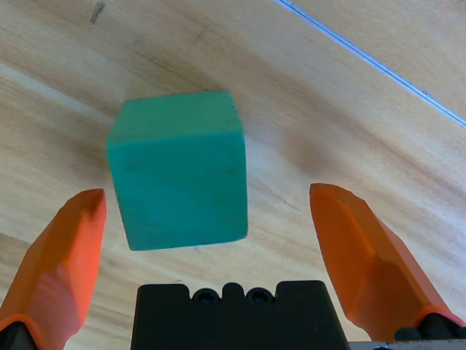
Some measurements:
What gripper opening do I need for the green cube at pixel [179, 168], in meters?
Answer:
About 0.039 meters
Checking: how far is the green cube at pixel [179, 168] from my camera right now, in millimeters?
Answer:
About 106 millimeters
